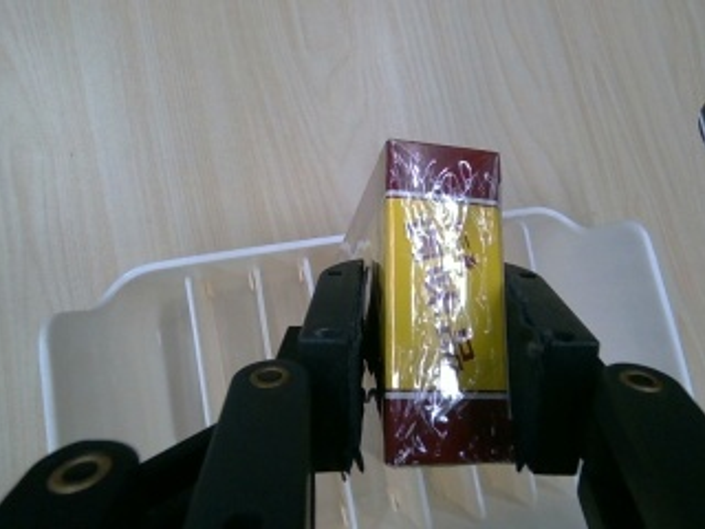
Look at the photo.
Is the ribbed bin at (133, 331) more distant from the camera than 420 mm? Nope.
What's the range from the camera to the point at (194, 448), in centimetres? 6.6 cm.
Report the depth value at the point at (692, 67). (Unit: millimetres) 330 mm.
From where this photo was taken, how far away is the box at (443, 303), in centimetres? 8.7 cm.
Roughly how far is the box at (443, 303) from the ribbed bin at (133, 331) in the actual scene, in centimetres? 20.8 cm.
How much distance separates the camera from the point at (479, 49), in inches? 12.0 in.
